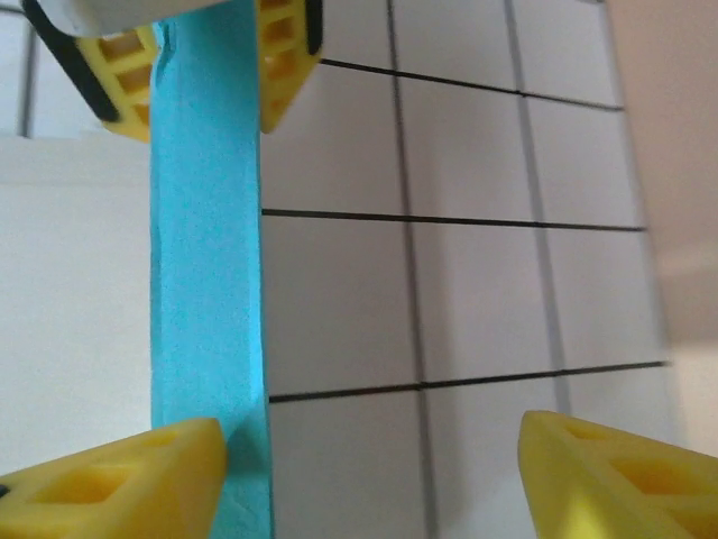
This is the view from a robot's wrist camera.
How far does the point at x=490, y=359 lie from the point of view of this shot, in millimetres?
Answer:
272 millimetres
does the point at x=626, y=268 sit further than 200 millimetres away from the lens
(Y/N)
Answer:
Y
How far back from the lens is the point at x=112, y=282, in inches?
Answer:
8.4 inches
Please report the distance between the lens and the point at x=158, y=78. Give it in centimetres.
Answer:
10.8 centimetres
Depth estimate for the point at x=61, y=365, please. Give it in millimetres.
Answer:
199 millimetres
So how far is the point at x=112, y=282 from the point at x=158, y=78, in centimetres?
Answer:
13.6 centimetres
